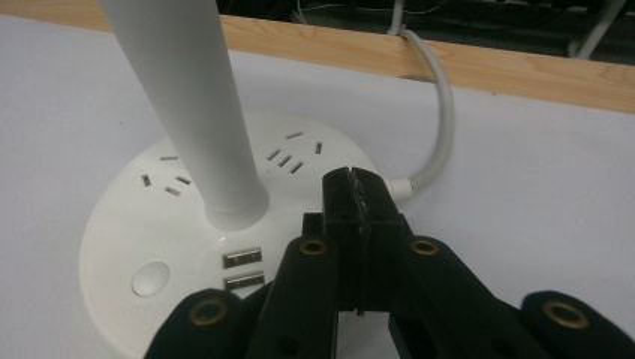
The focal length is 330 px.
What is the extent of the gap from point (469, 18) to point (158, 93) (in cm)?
203.4

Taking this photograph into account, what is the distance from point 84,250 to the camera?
0.115m

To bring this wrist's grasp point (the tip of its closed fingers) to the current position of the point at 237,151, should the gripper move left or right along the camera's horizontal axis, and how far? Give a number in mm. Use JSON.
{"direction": "left", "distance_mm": 32}

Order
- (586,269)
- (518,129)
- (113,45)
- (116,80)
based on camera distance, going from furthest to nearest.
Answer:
(113,45) > (116,80) > (518,129) > (586,269)

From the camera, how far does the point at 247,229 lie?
0.384ft

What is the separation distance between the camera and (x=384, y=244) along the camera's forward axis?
2.97 inches

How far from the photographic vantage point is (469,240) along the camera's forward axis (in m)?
0.144

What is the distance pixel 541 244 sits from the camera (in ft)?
0.465

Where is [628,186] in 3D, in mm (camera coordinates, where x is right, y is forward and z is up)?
(154, 160, -4)

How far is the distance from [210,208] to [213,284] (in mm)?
26

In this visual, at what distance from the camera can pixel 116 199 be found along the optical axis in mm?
129

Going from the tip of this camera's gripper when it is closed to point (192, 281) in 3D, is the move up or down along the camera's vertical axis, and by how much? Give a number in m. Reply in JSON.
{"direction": "down", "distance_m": 0.027}

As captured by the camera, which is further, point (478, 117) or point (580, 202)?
point (478, 117)

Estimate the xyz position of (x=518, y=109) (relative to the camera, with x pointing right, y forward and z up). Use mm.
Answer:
(126, 201, 43)

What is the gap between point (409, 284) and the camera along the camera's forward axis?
0.216ft

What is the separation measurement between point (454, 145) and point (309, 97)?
9.6 cm

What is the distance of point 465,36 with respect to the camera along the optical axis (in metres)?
1.611

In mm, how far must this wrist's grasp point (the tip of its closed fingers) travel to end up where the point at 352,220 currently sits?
36

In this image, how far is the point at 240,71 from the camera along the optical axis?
24.1cm

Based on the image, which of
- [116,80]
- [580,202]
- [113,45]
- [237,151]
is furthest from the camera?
[113,45]

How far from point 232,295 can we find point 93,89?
0.790ft

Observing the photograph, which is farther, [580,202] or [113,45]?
[113,45]

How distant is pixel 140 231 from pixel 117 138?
10.6 cm

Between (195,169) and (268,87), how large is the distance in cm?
14.1

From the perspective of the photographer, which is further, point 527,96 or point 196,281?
point 527,96

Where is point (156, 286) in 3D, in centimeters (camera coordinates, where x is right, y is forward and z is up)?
(-5.2, 10.5, -3.5)

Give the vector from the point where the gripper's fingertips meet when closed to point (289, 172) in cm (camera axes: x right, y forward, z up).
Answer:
(-2.0, 2.1, 0.9)
